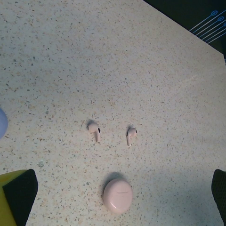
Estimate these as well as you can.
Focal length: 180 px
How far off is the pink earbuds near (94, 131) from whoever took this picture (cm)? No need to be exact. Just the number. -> 29
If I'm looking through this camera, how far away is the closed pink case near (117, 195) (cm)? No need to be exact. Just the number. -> 27
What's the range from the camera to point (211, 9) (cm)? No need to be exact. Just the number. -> 51
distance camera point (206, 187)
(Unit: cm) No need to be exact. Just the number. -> 42
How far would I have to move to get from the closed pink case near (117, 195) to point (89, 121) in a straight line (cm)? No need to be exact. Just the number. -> 12
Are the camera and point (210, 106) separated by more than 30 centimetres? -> Yes
